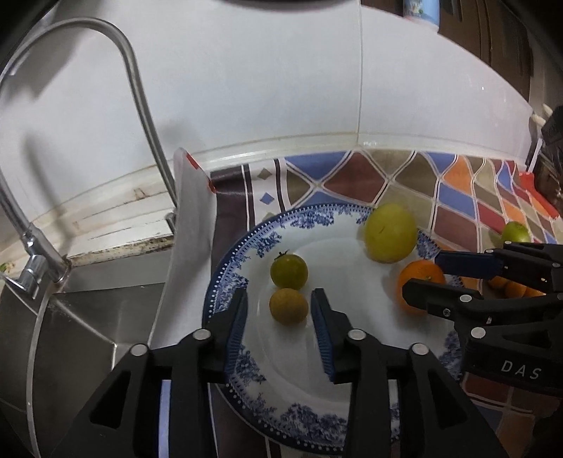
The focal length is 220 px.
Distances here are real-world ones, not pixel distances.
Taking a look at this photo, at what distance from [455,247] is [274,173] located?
22.9 cm

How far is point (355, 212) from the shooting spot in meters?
0.21

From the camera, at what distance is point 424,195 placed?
24.8cm

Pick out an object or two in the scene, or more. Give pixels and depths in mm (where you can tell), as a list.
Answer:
- small green fruit [289,271]: 157 mm
- steel sink [80,324]
- blue-and-white plate [246,366]: 121 mm
- small brown-yellow fruit [288,305]: 139 mm
- tall faucet [140,106]: 111 mm
- white cutting board [191,247]: 170 mm

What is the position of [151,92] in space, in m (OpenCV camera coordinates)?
(-0.145, -0.166, 0.171)

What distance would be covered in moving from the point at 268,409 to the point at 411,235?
0.17m

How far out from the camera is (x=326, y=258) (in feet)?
0.61

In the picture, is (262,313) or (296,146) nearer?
(262,313)

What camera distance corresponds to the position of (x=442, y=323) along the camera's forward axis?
0.411ft

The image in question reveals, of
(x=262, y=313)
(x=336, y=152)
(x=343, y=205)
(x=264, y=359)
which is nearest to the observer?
(x=264, y=359)

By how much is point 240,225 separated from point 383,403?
20.5 centimetres

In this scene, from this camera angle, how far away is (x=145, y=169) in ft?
0.78

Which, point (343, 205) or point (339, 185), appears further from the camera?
point (339, 185)

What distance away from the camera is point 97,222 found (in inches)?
9.94

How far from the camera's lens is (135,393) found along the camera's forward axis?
0.134 ft

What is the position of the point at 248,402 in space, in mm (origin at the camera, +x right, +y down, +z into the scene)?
(-18, 98, 102)

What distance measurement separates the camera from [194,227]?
18.1 cm

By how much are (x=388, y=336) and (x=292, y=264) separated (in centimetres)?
9.2
